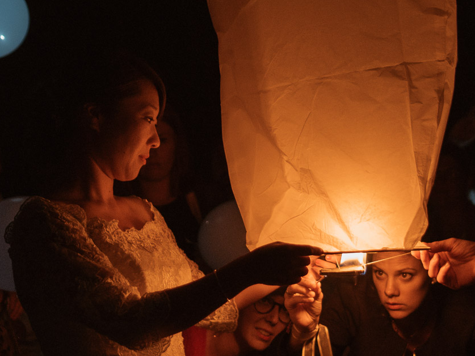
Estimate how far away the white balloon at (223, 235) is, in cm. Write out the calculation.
Endpoints: (214, 208), (238, 257)
True span ≈ 23.7 cm
Span in pixels = √((238 − 214)² + (257 − 208)²) = 55 px
Focal length ≈ 650 px
Distance from the camera = focal length × true span ÷ span in pixels = 650 × 23.7 ÷ 55 = 280.1 cm
